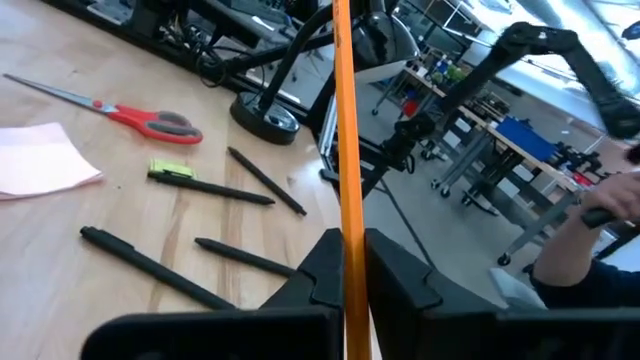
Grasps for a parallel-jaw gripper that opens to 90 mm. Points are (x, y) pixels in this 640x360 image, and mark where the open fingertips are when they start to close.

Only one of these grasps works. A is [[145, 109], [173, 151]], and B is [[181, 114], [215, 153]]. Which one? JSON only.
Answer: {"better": "A", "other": "slips"}

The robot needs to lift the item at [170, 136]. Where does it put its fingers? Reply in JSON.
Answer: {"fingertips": [[153, 110], [177, 148]]}

